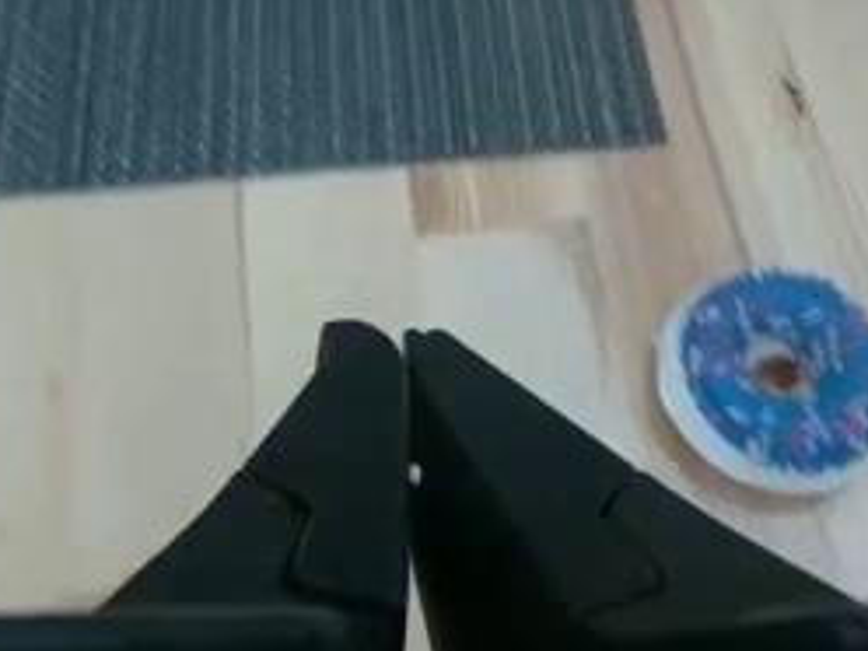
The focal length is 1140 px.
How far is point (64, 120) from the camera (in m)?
0.319
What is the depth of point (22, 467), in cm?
27.1
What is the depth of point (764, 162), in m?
0.286
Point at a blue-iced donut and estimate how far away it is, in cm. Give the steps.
Pixel: (782, 397)
Edge pixels: (703, 454), (856, 301)
Size in the image = √((856 - 703)² + (454 - 301)²) = 216 px
Real size ≈ 4.9 cm
Depth = focal length × real size / size in the image = 1140 × 4.9 / 216 = 25.9 cm
